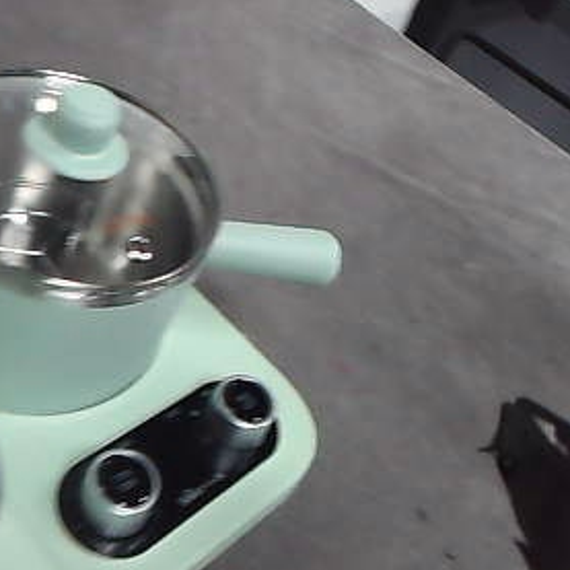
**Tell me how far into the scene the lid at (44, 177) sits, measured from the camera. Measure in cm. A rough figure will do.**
43 cm

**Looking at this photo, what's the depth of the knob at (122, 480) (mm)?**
412 mm

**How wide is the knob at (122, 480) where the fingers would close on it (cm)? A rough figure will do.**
3 cm

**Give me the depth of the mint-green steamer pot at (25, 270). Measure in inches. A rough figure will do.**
15 in

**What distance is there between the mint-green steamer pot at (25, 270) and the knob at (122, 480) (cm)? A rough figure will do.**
10 cm

